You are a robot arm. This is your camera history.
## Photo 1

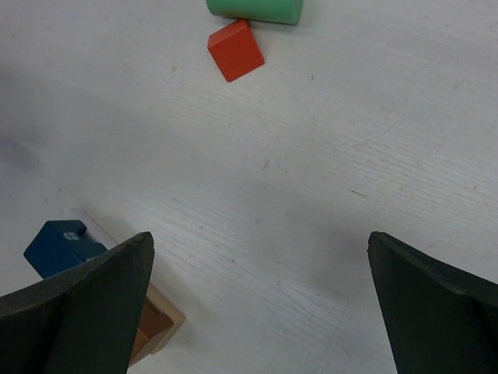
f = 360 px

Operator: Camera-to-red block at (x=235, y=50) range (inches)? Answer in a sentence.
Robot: I'd say 9.1in.
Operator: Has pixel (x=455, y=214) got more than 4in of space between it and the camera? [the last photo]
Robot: yes
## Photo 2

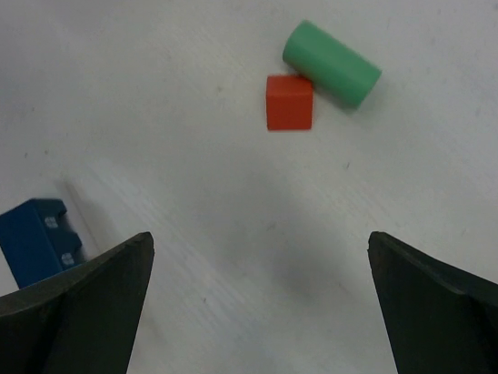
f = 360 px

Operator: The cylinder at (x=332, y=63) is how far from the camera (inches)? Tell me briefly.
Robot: 8.4in.
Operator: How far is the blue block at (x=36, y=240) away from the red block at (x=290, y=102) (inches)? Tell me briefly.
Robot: 6.7in or so.
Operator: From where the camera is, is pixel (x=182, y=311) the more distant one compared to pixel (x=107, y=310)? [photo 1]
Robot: yes
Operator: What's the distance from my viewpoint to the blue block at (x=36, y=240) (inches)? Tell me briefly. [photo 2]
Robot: About 8.3in from the camera.
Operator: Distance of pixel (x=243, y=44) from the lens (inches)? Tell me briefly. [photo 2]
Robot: 9.7in from the camera.
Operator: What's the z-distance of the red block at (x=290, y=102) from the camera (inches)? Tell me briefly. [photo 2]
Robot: Estimated at 8.8in.
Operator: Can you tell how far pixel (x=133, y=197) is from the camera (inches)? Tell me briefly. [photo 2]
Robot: Maybe 9.9in.
